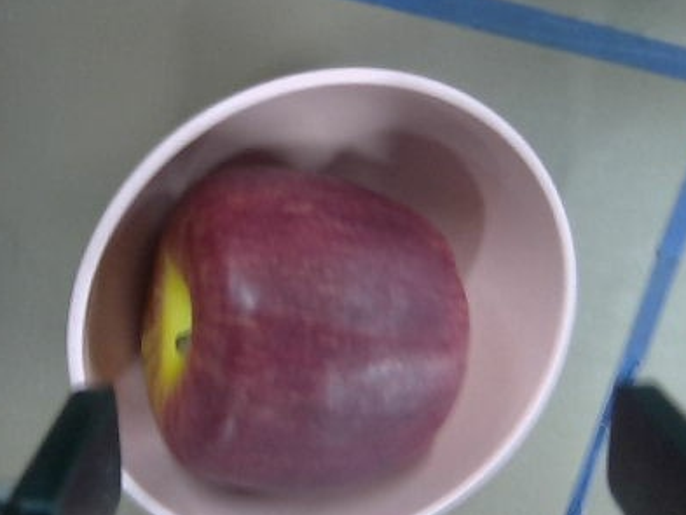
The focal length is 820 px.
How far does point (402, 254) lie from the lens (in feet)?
0.623

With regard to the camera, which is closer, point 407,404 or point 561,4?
point 407,404

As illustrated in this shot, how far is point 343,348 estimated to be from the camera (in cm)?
18.2

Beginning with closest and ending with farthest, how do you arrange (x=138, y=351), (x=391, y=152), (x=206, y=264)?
(x=206, y=264), (x=138, y=351), (x=391, y=152)

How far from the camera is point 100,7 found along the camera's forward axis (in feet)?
0.649

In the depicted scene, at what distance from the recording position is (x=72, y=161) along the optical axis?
0.208 meters

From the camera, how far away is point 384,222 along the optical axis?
7.53 inches

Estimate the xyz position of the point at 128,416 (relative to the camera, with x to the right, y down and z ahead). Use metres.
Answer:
(-0.051, 0.037, 0.192)

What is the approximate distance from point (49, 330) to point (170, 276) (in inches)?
2.29

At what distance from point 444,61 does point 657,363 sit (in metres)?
0.137

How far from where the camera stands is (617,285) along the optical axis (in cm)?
27.5

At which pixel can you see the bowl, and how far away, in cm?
(514,271), 22.2 cm

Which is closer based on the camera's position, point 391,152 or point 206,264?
point 206,264

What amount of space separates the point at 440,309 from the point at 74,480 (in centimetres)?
10.1

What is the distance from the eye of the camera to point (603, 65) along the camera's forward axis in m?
0.247

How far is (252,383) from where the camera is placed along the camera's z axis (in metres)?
0.177

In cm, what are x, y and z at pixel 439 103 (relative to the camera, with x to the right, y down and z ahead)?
(2.5, -3.9, 20.9)

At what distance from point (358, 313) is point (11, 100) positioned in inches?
4.01
